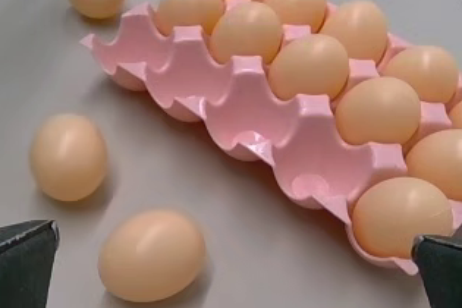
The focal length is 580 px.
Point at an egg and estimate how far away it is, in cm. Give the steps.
Location: (153, 257)
Edges: (99, 274), (203, 239)
Apparent size = sqrt((203 - 99)^2 + (274 - 239)^2) = 110 px
Physical size ≈ 4.7 cm
Distance = focal length * physical size / apparent size = 580 * 4.7 / 110 = 24.8 cm
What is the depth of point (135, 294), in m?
0.243
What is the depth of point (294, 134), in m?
0.295
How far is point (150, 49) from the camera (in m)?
0.361
